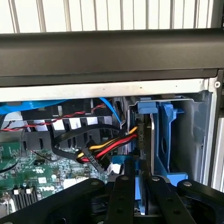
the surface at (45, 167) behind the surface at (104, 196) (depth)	23.2 cm
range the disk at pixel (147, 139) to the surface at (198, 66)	7.8 cm
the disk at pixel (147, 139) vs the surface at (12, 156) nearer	the disk at pixel (147, 139)
